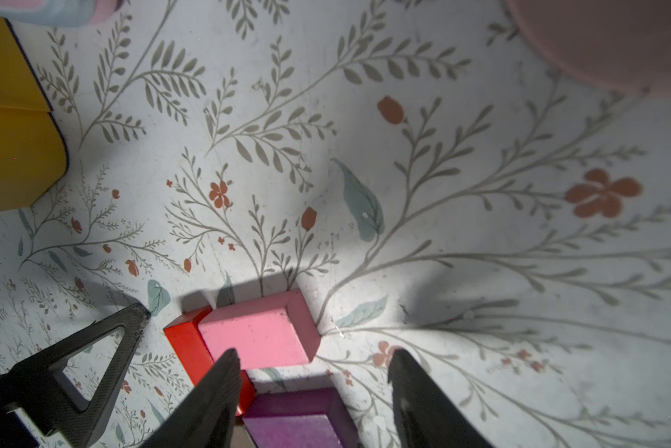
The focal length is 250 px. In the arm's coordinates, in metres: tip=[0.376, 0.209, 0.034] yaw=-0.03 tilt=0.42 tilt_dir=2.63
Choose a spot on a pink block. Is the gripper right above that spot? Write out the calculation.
Pink block: at (266, 327)
Going straight down, the gripper lands at: (341, 320)
Gap right in the image ≈ -0.031 m
Gap up in the image ≈ -0.002 m
Image right, in the arm's axes = (cos(yaw), sin(yaw)) = (cos(-0.03), sin(-0.03)) = (1.000, -0.030)
Image up, in the arm's axes = (-sin(yaw), cos(yaw)) = (0.030, 1.000)
Move = gap right · image right + gap up · image up = -0.031 · (1.000, -0.030) + (-0.002) · (0.030, 1.000) = (-0.031, -0.001) m
Goal = tip + move = (0.376, 0.209) + (-0.031, -0.001) = (0.345, 0.208) m
Length of the move = √((-0.031)² + (-0.001)²) = 0.031 m
Lined up (within 0.02 m)? 0.031 ≥ 0.02, so no
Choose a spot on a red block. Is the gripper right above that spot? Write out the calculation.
Red block: at (181, 332)
Going straight down, the gripper lands at: (341, 320)
Gap right in the image ≈ -0.088 m
Gap up in the image ≈ -0.022 m
Image right, in the arm's axes = (cos(yaw), sin(yaw)) = (cos(-0.03), sin(-0.03)) = (1.000, -0.030)
Image up, in the arm's axes = (-sin(yaw), cos(yaw)) = (0.030, 1.000)
Move = gap right · image right + gap up · image up = -0.088 · (1.000, -0.030) + (-0.022) · (0.030, 1.000) = (-0.089, -0.019) m
Goal = tip + move = (0.376, 0.209) + (-0.089, -0.019) = (0.287, 0.190) m
Length of the move = √((-0.089)² + (-0.019)²) = 0.091 m
Lined up (within 0.02 m)? 0.091 ≥ 0.02, so no
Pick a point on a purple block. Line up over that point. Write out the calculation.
Purple block: at (303, 419)
Going straight down, the gripper lands at: (341, 320)
Gap right in the image ≈ -0.014 m
Gap up in the image ≈ -0.050 m
Image right, in the arm's axes = (cos(yaw), sin(yaw)) = (cos(-0.03), sin(-0.03)) = (1.000, -0.030)
Image up, in the arm's axes = (-sin(yaw), cos(yaw)) = (0.030, 1.000)
Move = gap right · image right + gap up · image up = -0.014 · (1.000, -0.030) + (-0.050) · (0.030, 1.000) = (-0.015, -0.050) m
Goal = tip + move = (0.376, 0.209) + (-0.015, -0.050) = (0.361, 0.159) m
Length of the move = √((-0.015)² + (-0.050)²) = 0.052 m
Already lined up (within 0.02 m)? 0.052 ≥ 0.02, so no
